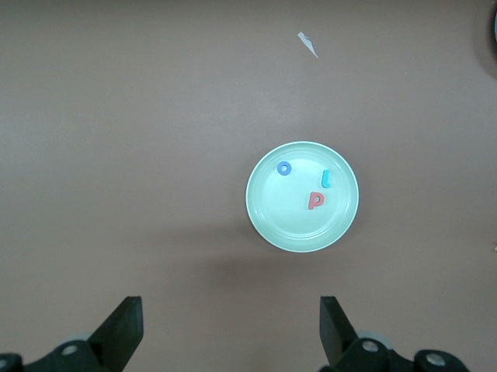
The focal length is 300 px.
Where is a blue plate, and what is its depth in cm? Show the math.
Pixel: (303, 190)
Opposite edges: (262, 236), (341, 157)
Size in pixels = √((341 − 262)² + (236 − 157)²) = 112 px
Actual size ≈ 19.6 cm
Depth = focal length × actual size ÷ size in pixels = 300 × 19.6 ÷ 112 = 52.5 cm
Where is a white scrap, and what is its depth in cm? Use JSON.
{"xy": [300, 35], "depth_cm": 52.7}
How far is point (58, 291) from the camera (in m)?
0.580
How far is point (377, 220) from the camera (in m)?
0.557
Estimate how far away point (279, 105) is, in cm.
54.0
